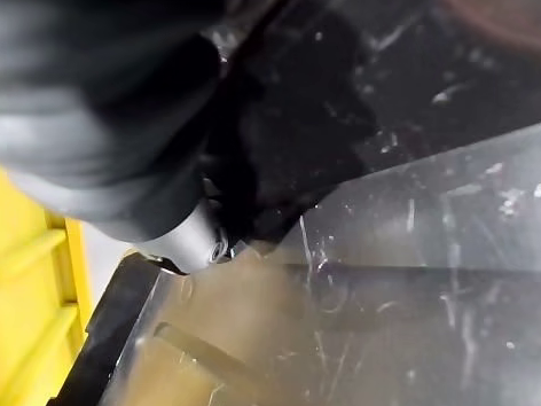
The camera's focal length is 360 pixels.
Estimate depth: the point at (x=368, y=213). Give it in centimetres. 7.9
Estimate depth: the point at (x=465, y=198). Give it in centimetres. 6.4
Estimate depth: the point at (x=143, y=244). Give it in centimetres. 8.7
Estimate depth: the point at (x=141, y=233). Give it in centimetres. 7.9
Estimate depth: the point at (x=463, y=217). Give it in centimetres. 6.3
